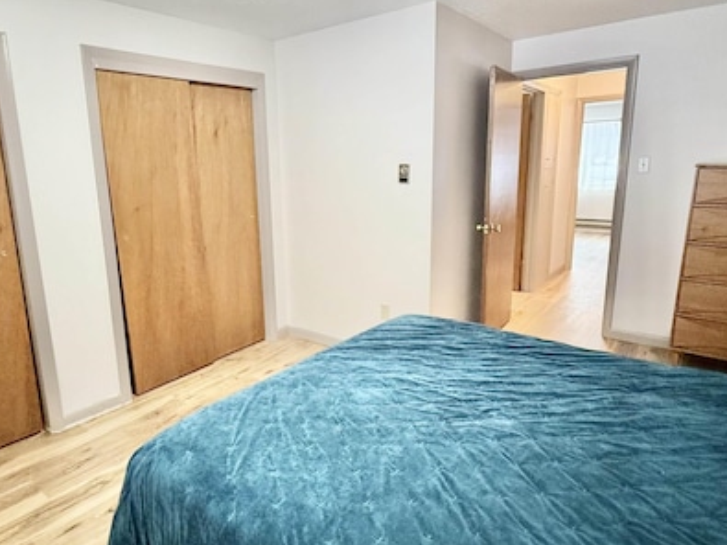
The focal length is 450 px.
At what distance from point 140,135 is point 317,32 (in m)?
1.44

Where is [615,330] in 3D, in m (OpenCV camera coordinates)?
(1.92, 0.44, 3.69)

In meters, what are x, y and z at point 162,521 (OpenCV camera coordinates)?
(-0.50, 0.62, 1.09)

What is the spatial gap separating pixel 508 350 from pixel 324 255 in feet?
6.23

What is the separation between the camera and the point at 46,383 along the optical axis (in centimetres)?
231

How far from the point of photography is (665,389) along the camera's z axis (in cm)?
154

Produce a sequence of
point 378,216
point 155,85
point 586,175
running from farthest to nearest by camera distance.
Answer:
point 586,175 → point 378,216 → point 155,85

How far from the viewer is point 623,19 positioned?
127 inches

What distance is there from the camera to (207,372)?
122 inches

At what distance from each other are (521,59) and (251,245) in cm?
266

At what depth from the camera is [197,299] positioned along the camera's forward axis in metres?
3.08

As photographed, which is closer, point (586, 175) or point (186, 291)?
point (186, 291)

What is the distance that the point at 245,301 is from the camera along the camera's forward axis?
346cm

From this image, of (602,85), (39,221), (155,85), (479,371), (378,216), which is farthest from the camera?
(602,85)

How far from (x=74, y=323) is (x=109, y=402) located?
1.80ft

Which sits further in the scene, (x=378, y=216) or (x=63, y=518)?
(x=378, y=216)

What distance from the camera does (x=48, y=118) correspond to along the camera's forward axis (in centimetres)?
215

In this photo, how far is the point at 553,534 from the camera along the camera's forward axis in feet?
3.14

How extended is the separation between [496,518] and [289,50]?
324 cm

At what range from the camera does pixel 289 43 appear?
323 cm

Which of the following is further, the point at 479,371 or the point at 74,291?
the point at 74,291

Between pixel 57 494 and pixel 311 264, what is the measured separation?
7.11 feet

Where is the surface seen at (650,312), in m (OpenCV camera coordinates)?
(2.09, 0.28, 3.53)
